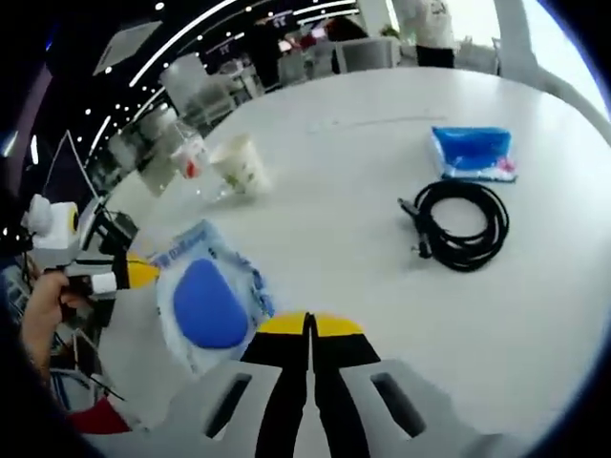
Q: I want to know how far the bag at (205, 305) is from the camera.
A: Around 6.8 in
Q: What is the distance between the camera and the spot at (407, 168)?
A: Around 9.0 in
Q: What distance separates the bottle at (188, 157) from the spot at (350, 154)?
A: Around 9.4 in
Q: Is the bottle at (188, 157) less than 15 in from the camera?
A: Yes
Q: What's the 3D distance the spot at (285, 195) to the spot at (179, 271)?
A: Around 6.7 in
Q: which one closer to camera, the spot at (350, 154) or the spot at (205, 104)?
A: The spot at (350, 154)
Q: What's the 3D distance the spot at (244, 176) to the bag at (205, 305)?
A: Around 6.6 in
